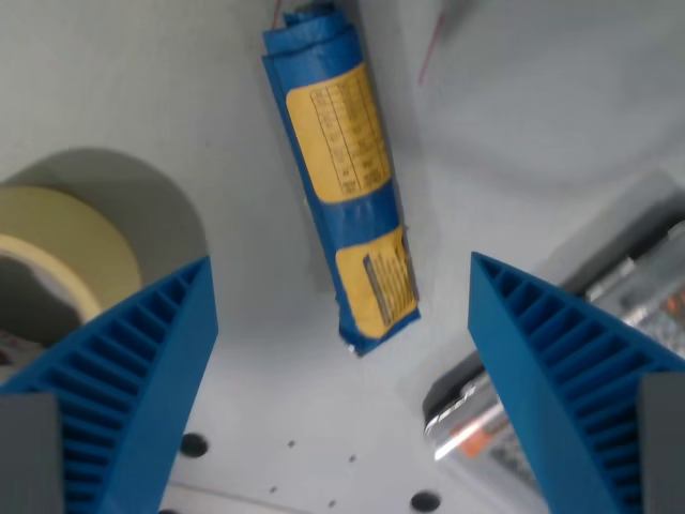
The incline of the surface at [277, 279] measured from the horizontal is 0 deg.
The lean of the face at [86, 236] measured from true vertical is 1 deg.
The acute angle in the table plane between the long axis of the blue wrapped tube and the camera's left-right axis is 76 deg.
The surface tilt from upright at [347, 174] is 88 deg.
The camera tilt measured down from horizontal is 64 deg.
